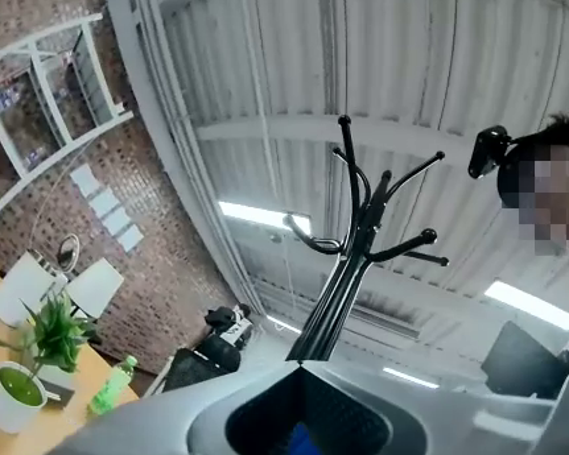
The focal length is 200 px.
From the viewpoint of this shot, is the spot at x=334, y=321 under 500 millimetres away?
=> Yep.
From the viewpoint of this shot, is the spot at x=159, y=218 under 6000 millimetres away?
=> Yep.
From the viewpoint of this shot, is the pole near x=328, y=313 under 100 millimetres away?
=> Nope.
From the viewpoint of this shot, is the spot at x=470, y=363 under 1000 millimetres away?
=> Nope.
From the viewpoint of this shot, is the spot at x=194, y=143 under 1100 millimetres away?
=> Nope.
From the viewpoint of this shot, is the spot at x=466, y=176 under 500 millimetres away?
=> Nope.
